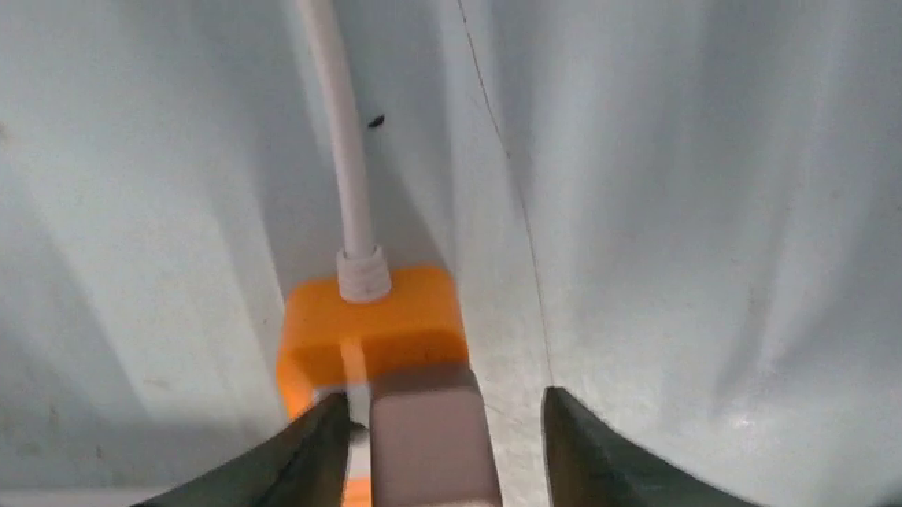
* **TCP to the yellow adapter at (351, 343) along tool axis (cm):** 0.6
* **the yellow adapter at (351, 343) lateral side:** left
